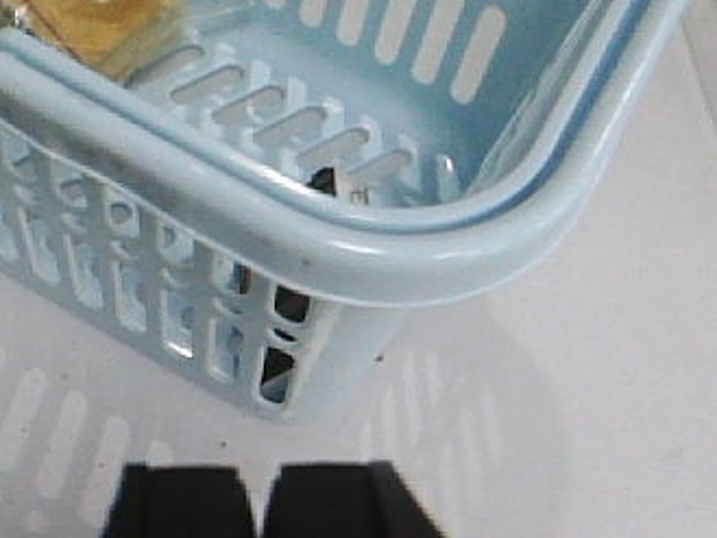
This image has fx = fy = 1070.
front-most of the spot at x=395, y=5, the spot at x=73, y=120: The spot at x=73, y=120.
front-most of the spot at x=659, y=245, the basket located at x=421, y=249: The basket located at x=421, y=249.
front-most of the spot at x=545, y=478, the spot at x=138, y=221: The spot at x=138, y=221.
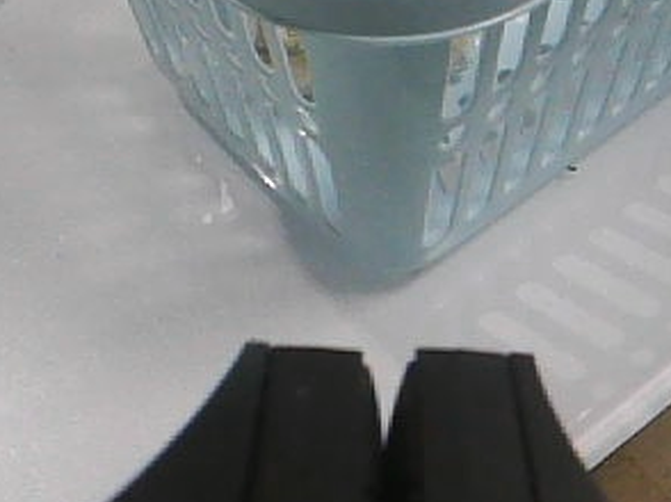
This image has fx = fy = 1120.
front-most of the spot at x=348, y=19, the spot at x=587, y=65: The spot at x=348, y=19.
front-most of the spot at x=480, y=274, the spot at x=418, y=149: The spot at x=418, y=149.
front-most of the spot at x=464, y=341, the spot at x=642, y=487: The spot at x=464, y=341.
